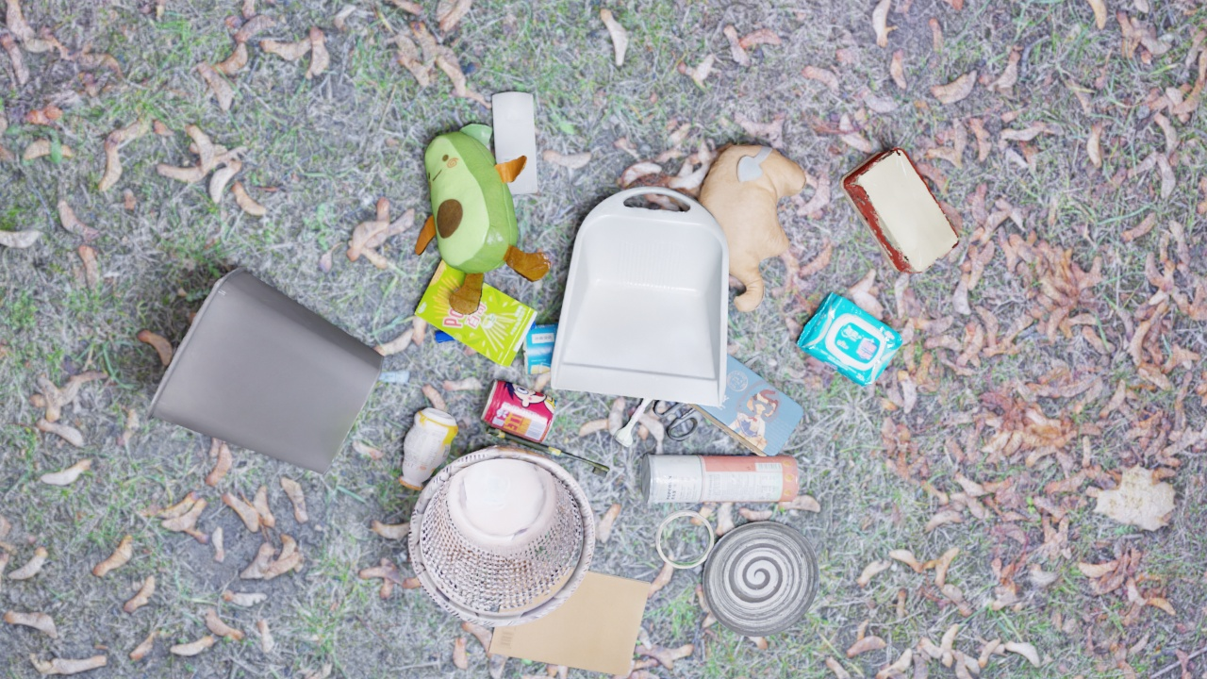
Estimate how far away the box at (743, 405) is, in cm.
121.1
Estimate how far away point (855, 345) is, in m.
1.218
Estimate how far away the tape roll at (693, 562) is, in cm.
126.9
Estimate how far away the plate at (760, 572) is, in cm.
128.6
